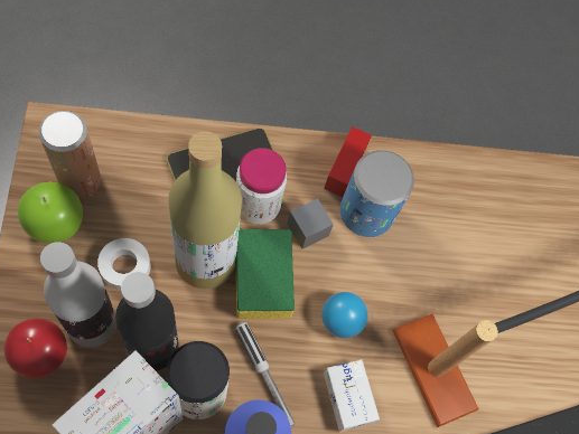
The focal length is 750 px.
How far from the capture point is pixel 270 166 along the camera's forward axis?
89.9 centimetres

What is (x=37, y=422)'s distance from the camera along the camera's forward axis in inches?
33.72

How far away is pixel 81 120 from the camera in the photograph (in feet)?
2.845

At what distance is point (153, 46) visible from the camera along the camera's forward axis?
5.955ft

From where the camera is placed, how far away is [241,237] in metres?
0.932

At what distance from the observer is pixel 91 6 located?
1842 mm

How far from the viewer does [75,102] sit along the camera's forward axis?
5.686ft

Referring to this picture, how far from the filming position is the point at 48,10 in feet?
5.984

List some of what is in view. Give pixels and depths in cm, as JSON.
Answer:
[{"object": "can", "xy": [198, 378], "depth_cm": 77.4}, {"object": "block", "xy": [347, 161], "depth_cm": 98.8}]
